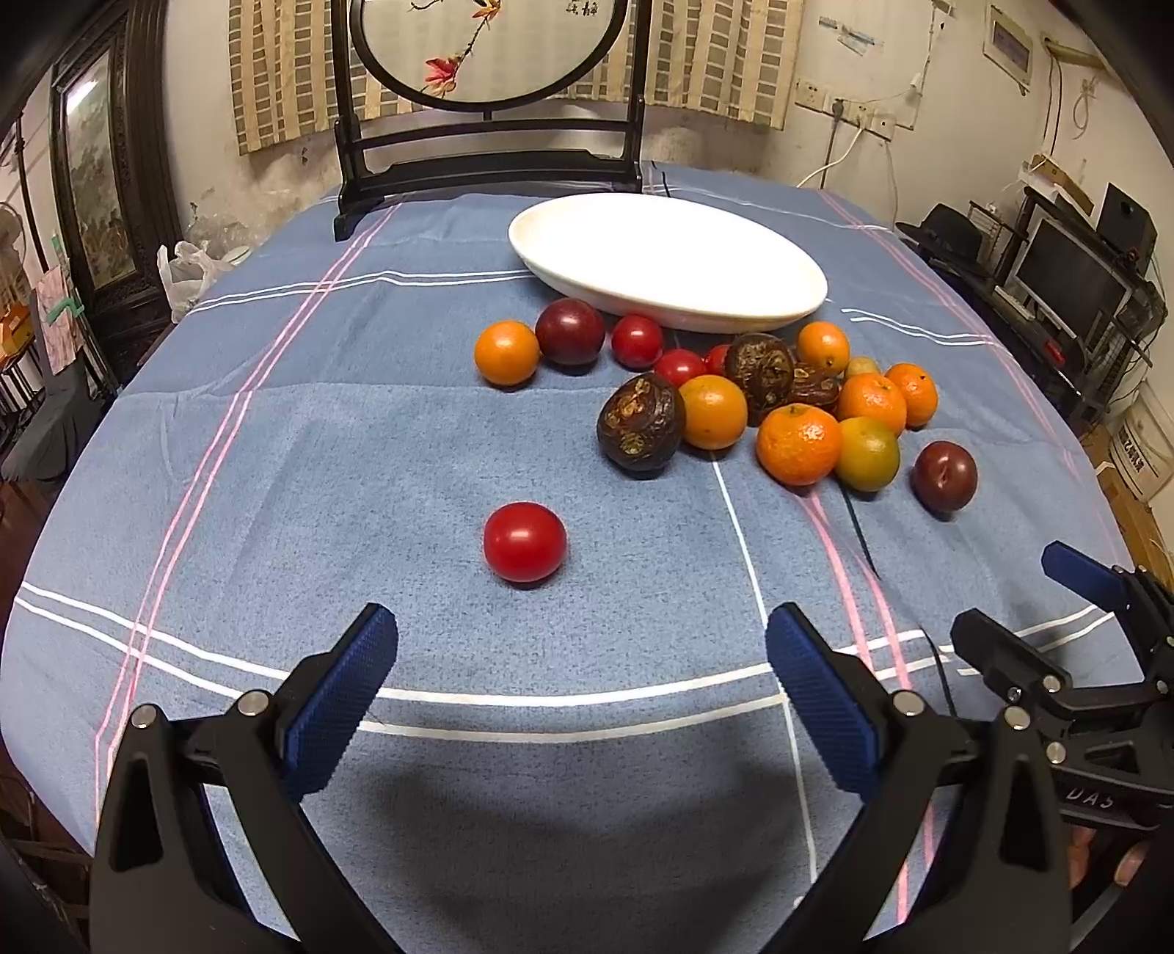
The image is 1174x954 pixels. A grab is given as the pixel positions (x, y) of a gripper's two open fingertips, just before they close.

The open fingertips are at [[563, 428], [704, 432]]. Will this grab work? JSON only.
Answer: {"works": true}

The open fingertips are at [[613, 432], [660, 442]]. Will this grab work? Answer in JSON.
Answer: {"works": false, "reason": "too_narrow"}

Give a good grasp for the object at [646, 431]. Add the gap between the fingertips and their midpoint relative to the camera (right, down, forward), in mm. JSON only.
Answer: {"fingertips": [[573, 424], [700, 450]], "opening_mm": 61, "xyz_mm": [26, -22, 209]}

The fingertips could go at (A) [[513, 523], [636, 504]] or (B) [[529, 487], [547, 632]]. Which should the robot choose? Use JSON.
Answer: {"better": "B", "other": "finger_hits_object"}

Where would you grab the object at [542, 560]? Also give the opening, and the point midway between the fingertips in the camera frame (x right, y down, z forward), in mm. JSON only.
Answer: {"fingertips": [[460, 562], [592, 547]], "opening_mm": 52, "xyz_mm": [-21, 28, 172]}

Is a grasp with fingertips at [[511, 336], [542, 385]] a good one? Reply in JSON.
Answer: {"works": true}

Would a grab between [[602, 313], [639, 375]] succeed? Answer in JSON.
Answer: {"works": false, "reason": "slips"}

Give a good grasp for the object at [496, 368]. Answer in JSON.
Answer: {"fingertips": [[471, 342], [541, 398]]}

